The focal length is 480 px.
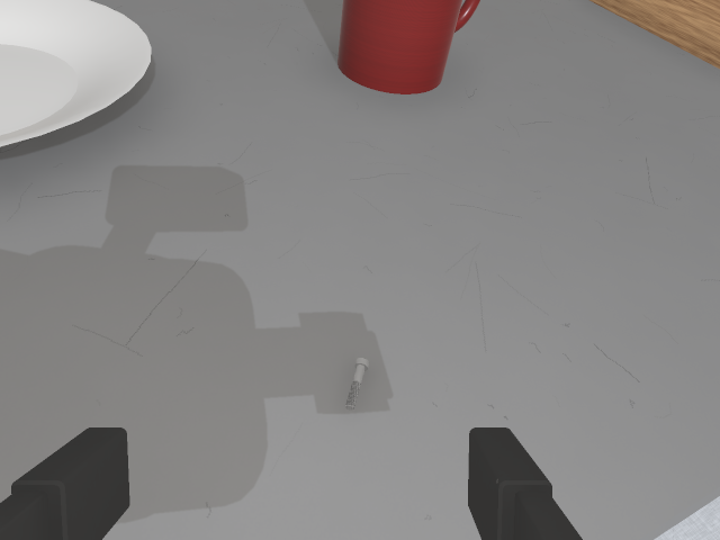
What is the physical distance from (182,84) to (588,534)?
291 millimetres

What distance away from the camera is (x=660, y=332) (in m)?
0.194

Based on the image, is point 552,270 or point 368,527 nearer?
point 368,527

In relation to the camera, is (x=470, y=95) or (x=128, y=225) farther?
(x=470, y=95)

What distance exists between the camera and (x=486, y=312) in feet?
0.623

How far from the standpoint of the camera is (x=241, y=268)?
189 mm

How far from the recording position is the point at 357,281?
19.2 centimetres

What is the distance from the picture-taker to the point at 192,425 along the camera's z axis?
0.144m

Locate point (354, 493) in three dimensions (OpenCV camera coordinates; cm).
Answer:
(-0.1, 6.4, 13.7)

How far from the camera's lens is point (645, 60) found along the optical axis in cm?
40.8

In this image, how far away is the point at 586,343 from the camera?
18.5 cm

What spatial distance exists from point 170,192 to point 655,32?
1.584ft

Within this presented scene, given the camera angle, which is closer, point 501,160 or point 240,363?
point 240,363

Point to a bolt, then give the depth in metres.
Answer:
(357, 381), 0.157 metres

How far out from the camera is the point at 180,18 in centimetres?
34.6

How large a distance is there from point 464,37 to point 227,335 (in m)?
0.336

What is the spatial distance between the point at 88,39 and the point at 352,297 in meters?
0.234

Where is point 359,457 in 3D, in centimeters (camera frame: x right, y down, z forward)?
(0.0, 5.7, 14.4)
